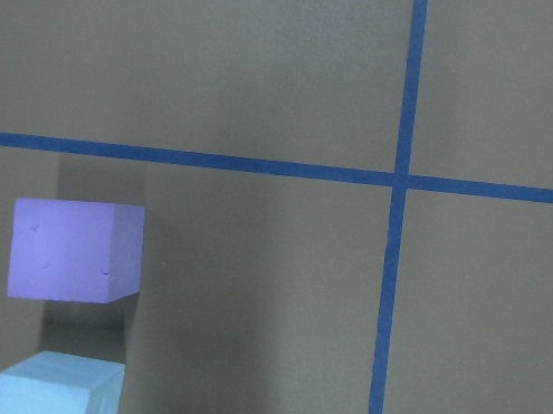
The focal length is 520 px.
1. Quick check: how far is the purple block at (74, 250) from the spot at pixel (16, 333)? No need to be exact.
112 mm
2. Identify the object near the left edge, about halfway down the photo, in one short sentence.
It is a purple block.
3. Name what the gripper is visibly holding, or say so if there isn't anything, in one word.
Nothing
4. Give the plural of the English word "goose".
Geese
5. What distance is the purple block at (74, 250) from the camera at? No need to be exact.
307 mm
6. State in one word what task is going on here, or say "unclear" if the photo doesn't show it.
Unclear
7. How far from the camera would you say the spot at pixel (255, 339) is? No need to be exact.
362 mm
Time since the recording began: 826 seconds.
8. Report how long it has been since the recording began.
826 seconds
